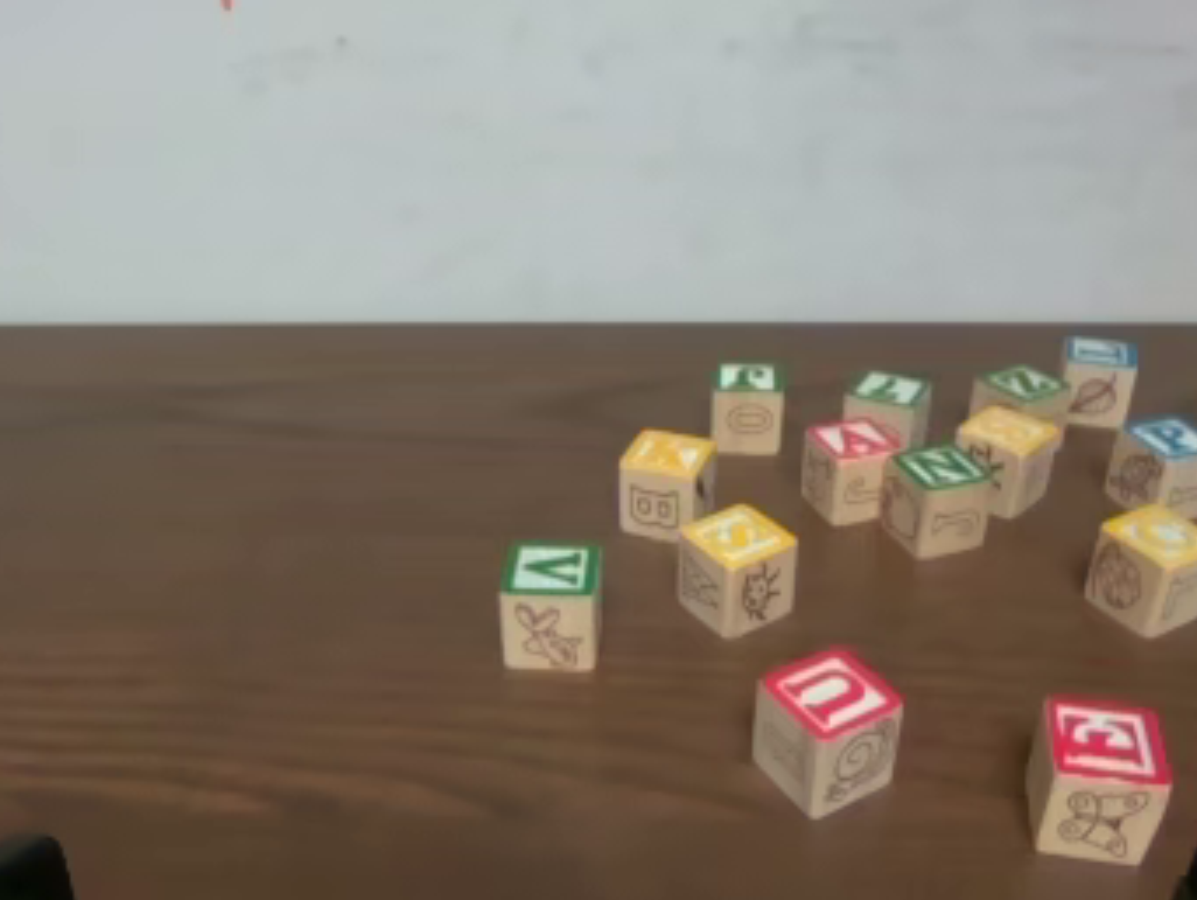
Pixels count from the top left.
Would you say the yellow-faced cube at column 740, row 551 is wider than 6.7 cm? True or false?
False.
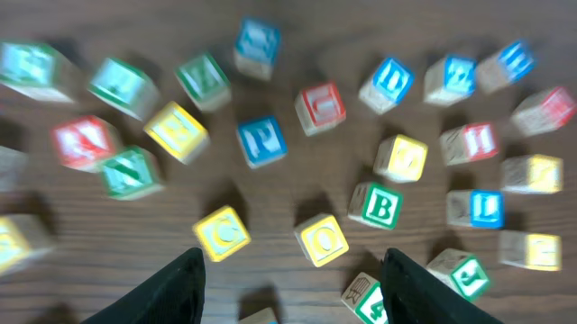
Would you say the blue-edged cube at column 263, row 145 is wider than 1.6 cm? True or false?
True.
